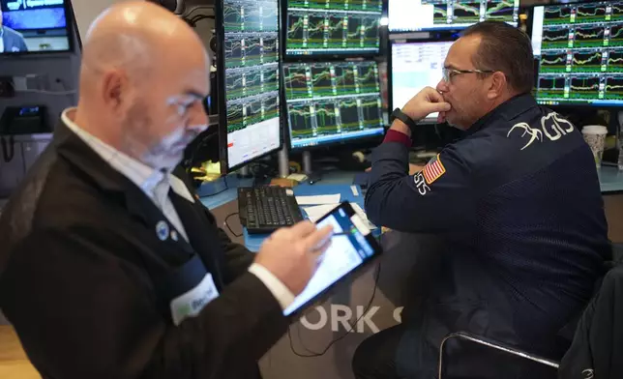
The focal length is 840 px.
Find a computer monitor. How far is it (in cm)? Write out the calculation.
Location: (332, 102)
Edge pixels: (287, 105), (380, 99)
Size in the image = sqrt((380 - 287)^2 + (105 - 99)^2) = 93 px
True size ≈ 36.0 cm
Distance = focal length * true size / size in the image = 840 * 36.0 / 93 = 325.2 cm
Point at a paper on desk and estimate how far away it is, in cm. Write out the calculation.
Location: (330, 207)
Edge pixels: (303, 209), (375, 225)
Size in the image = sqrt((375 - 303)^2 + (225 - 209)^2) = 74 px
True size ≈ 24.4 cm
Distance = focal length * true size / size in the image = 840 * 24.4 / 74 = 277.0 cm
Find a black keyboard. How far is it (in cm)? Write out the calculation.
Location: (267, 209)
Edge pixels: (238, 205), (302, 215)
Size in the image = sqrt((302 - 238)^2 + (215 - 205)^2) = 65 px
True size ≈ 20.9 cm
Distance = focal length * true size / size in the image = 840 * 20.9 / 65 = 270.1 cm
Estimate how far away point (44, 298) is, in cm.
169.0
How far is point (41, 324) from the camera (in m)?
1.70
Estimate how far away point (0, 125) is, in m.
4.08
